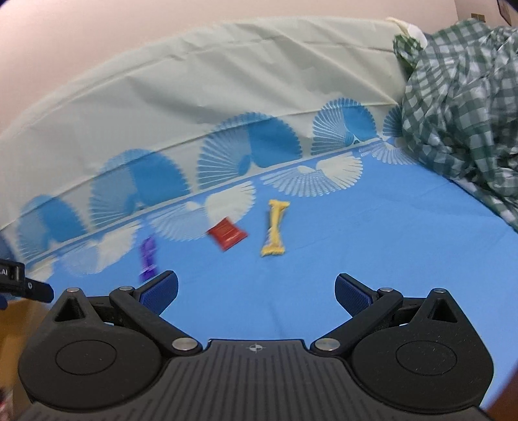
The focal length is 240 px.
Measured across, the red packet comes to 4.7 centimetres.
The z-distance from the camera to the green checked cloth is 41.4 centimetres.
